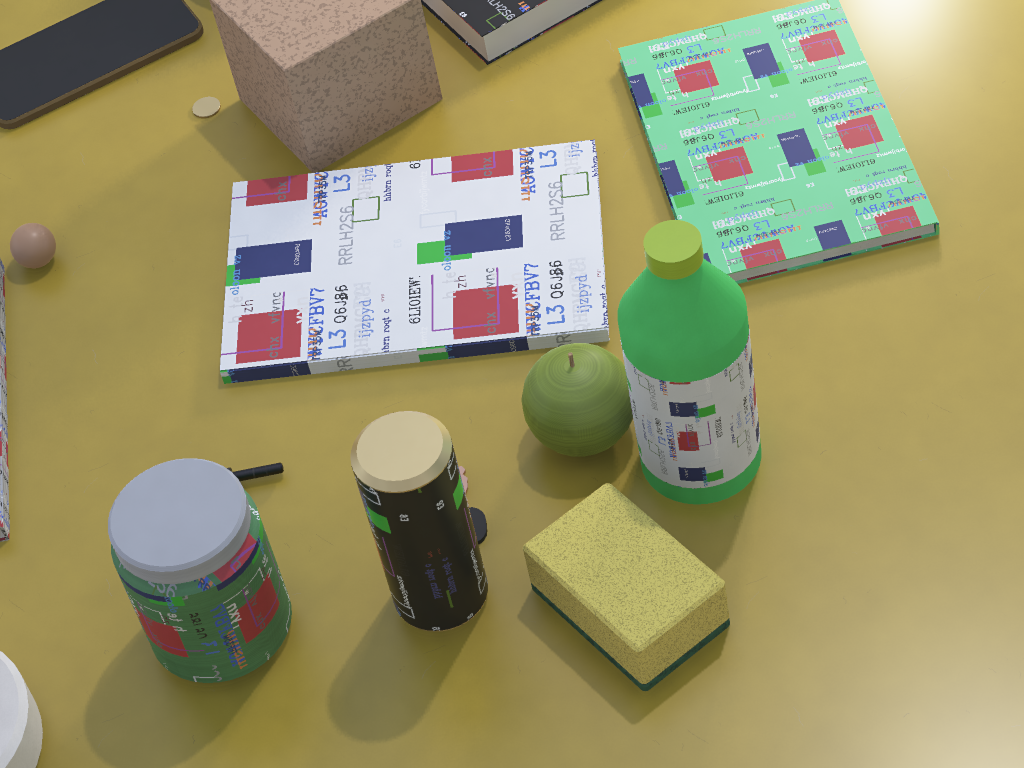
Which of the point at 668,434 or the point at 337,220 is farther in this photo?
the point at 337,220

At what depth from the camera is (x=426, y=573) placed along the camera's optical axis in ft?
4.260

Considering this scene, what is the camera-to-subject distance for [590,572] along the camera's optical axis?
4.284 feet

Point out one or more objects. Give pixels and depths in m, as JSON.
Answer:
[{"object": "book", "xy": [414, 263], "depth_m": 1.510}, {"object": "bottle", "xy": [689, 371], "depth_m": 1.288}]

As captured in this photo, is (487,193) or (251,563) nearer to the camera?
(251,563)

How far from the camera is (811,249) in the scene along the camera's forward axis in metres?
1.472

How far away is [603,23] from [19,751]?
2.110 feet

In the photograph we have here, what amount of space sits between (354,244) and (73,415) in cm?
20.3

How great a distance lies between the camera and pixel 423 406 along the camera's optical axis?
145.0cm

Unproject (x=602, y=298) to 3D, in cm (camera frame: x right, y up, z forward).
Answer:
(5.4, 5.1, 147.0)

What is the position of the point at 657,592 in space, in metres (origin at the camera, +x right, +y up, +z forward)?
(0.077, -0.110, 1.291)

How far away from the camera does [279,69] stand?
1.529 m

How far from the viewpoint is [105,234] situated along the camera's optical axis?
1.582m

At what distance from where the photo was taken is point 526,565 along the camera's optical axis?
1365 mm

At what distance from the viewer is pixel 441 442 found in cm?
125.6

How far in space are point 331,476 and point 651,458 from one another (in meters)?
0.193

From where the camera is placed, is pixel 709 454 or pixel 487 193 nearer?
pixel 709 454

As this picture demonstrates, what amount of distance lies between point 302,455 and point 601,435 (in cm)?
18.5
